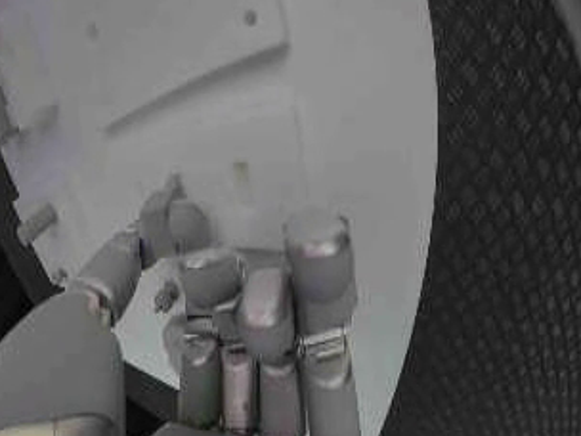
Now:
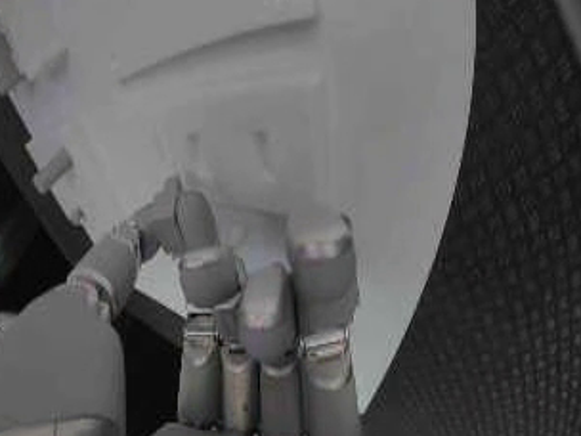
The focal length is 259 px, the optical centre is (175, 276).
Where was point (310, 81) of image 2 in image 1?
[284, 105]
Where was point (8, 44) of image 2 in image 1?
[3, 95]
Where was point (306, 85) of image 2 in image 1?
[281, 109]
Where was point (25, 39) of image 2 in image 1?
[20, 88]
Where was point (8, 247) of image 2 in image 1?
out of view
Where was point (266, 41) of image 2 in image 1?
[242, 76]
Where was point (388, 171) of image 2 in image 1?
[367, 185]
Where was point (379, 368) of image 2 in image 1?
[381, 407]
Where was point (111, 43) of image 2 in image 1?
[99, 90]
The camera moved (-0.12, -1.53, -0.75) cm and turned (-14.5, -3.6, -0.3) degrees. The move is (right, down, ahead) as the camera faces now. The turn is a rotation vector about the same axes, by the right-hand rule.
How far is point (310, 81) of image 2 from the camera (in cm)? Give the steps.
Same point in image 1: (284, 105)
Lens distortion: too large to triangulate
Estimated depth: about 7.3 cm
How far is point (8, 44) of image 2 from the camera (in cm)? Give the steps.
Same point in image 1: (3, 95)
Lens distortion: too large to triangulate
Estimated depth: about 15.7 cm
